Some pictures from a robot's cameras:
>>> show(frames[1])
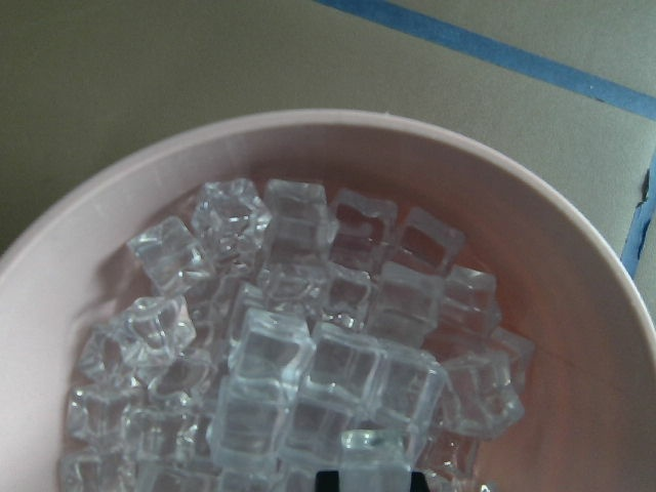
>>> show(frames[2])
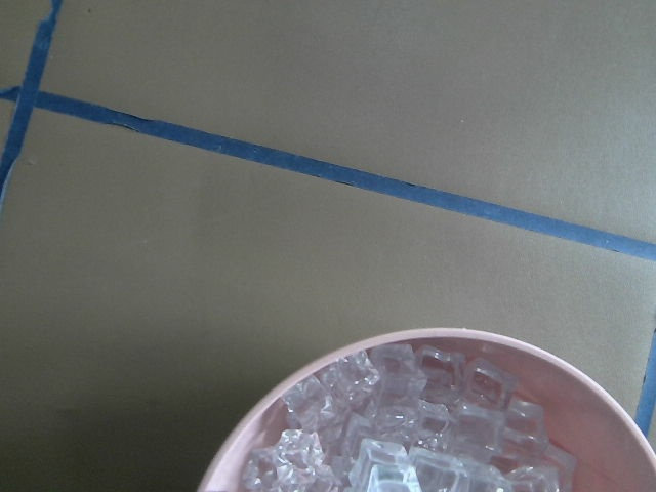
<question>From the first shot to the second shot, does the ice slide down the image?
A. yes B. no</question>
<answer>A</answer>
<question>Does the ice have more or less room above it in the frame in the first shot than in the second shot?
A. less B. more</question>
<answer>A</answer>
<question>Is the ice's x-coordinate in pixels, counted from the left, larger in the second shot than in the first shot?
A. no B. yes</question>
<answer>B</answer>
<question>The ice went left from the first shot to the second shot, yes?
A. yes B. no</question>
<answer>B</answer>
